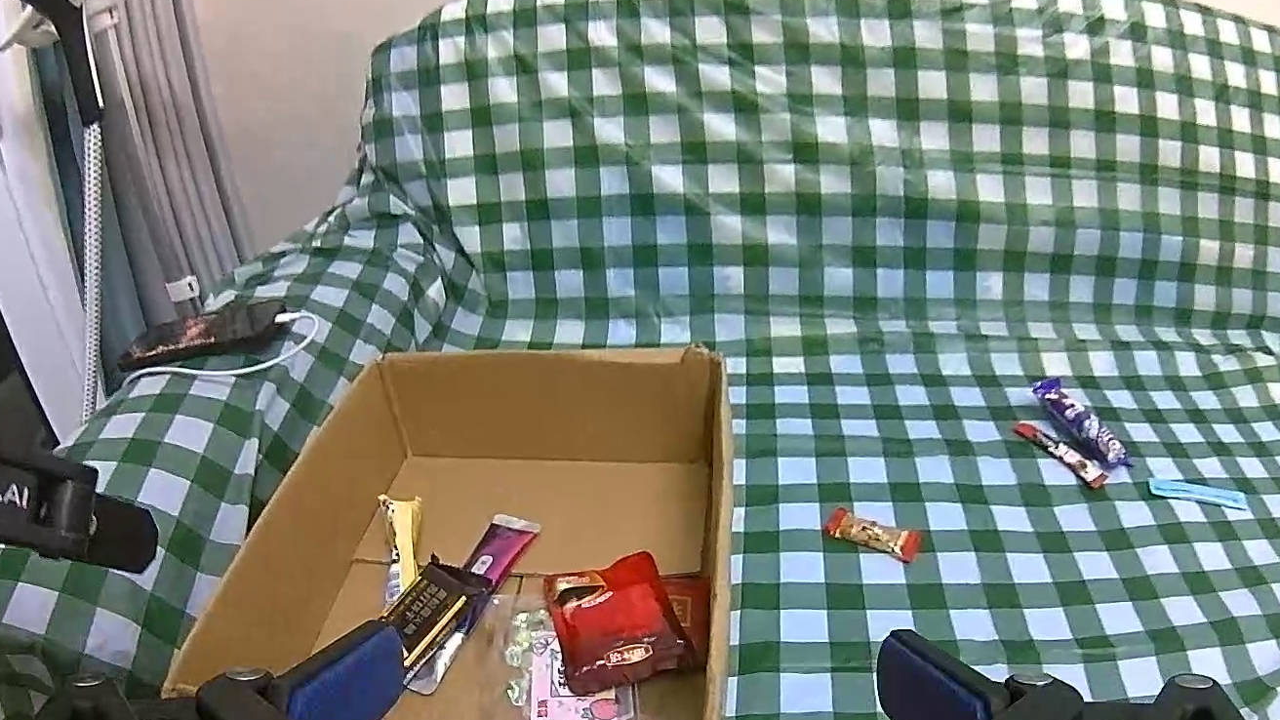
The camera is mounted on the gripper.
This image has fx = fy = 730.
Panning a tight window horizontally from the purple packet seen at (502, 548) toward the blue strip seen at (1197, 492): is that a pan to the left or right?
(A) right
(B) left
A
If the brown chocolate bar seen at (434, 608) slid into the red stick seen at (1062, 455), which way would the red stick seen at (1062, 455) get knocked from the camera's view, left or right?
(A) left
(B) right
B
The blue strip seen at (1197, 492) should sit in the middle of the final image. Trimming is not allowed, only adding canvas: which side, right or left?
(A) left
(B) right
B
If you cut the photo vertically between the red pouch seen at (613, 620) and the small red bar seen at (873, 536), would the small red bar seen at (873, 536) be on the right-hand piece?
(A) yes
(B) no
A
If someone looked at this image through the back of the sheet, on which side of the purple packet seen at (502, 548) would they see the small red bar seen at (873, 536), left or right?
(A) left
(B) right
A
